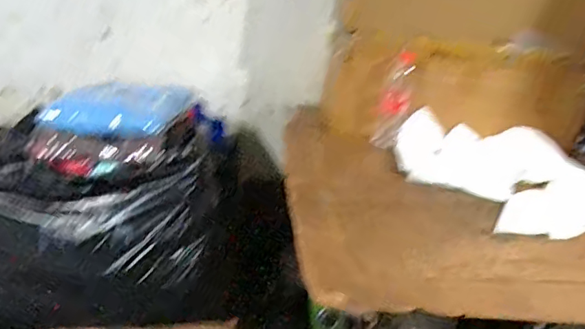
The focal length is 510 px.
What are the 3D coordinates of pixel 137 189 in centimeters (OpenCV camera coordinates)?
(-31.6, 5.1, 102.4)

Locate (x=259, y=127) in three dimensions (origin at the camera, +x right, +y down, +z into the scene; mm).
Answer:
(-104, -112, 1551)

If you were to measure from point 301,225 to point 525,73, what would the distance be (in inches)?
29.04

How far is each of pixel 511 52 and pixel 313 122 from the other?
1.654 feet

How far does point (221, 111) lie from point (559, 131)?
35.21 inches

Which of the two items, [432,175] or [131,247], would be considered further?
[432,175]

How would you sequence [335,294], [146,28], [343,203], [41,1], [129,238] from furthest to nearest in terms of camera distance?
1. [146,28]
2. [41,1]
3. [343,203]
4. [129,238]
5. [335,294]

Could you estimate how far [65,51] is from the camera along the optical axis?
139.1cm

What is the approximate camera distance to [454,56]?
1.299 meters

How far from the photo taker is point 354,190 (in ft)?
3.869

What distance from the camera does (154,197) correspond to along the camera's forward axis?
3.393 ft

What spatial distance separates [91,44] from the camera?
1.396 metres

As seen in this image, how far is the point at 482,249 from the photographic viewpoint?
1.047 m

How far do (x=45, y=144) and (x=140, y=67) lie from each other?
0.486m

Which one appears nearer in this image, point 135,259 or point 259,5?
point 135,259

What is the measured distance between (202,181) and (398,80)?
1.738 feet

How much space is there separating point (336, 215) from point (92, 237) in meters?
0.498

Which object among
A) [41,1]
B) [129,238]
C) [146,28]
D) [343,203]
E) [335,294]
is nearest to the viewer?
[335,294]

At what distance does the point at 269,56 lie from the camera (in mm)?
1459

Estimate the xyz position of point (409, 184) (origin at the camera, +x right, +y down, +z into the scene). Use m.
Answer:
(0.259, 0.044, 1.204)

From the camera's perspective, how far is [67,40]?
1.368 m

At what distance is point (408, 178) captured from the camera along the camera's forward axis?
1179 mm

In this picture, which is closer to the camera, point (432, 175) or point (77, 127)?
point (77, 127)
